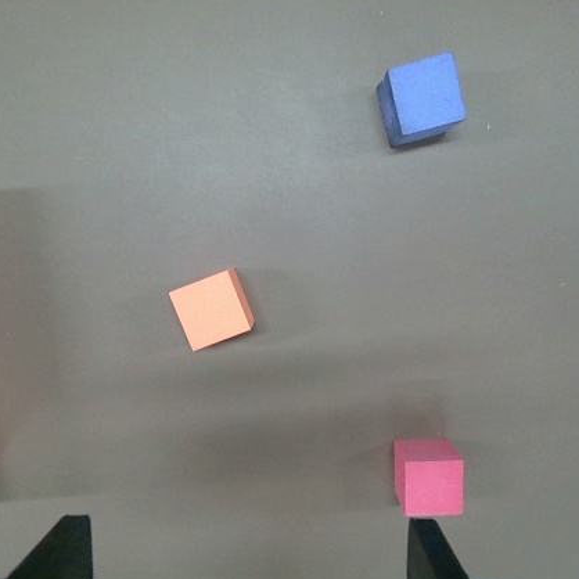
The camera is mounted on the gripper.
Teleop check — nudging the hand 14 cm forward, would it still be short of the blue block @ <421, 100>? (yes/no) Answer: yes
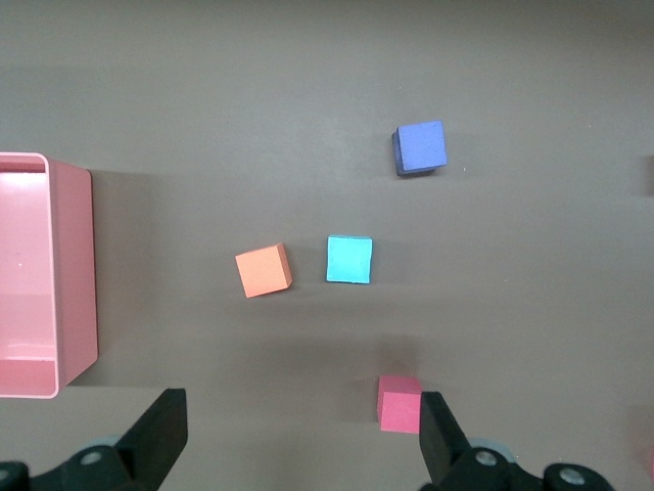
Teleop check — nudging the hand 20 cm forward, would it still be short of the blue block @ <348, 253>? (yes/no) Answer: yes
